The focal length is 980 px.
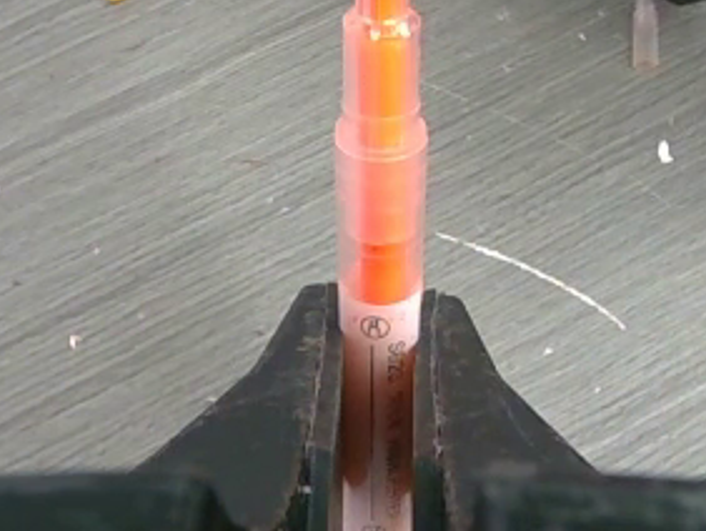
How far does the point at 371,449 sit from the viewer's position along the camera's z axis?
0.126 meters

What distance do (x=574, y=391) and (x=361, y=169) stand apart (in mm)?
282

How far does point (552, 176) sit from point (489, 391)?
28.9 cm

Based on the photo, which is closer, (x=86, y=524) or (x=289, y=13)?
(x=86, y=524)

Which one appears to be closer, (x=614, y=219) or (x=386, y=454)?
(x=386, y=454)

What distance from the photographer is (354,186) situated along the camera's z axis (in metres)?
0.106

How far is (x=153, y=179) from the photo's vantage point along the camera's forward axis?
1.239 feet

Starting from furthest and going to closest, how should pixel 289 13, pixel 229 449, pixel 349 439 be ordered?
pixel 289 13 > pixel 349 439 > pixel 229 449

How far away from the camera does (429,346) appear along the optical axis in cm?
11.9

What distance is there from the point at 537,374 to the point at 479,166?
83mm

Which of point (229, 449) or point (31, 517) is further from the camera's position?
point (229, 449)

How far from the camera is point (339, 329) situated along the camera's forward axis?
124mm

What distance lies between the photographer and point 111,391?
0.365 meters

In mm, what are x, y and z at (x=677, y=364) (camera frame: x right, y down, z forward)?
(123, 37, 370)

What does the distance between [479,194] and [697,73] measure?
0.341 feet

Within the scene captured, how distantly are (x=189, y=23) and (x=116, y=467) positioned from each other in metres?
0.172

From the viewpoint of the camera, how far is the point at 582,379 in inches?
14.51

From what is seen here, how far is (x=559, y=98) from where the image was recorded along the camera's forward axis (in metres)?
0.386

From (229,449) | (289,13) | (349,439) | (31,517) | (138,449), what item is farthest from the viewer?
(289,13)

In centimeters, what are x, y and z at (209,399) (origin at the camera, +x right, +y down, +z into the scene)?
(-5.2, 4.9, 36.5)

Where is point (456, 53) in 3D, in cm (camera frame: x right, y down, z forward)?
(4.2, -8.5, 38.8)

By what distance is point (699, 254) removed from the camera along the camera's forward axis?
377mm

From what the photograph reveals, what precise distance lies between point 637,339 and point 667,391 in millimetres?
22
